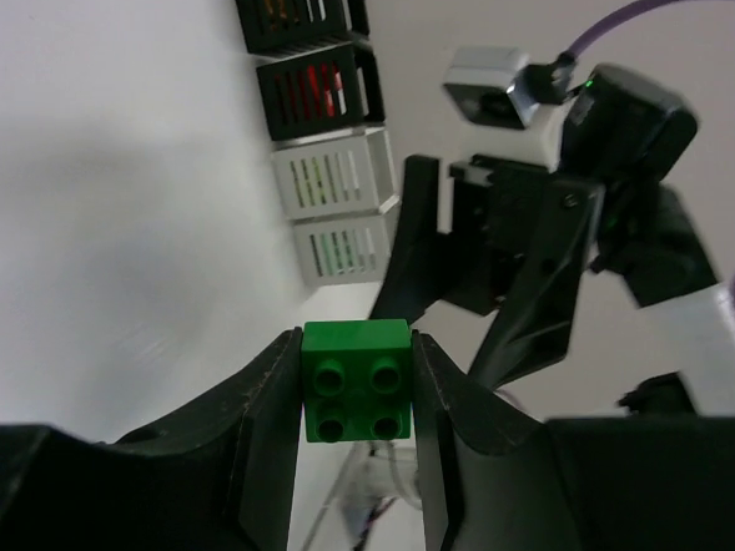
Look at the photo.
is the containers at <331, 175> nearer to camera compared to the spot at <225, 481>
no
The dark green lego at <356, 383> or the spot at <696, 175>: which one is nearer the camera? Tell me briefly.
The dark green lego at <356, 383> is closest.
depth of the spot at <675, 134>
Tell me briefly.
Close to 29 centimetres.
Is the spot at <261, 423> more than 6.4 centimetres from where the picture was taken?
yes
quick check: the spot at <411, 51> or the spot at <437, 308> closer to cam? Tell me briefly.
the spot at <411, 51>
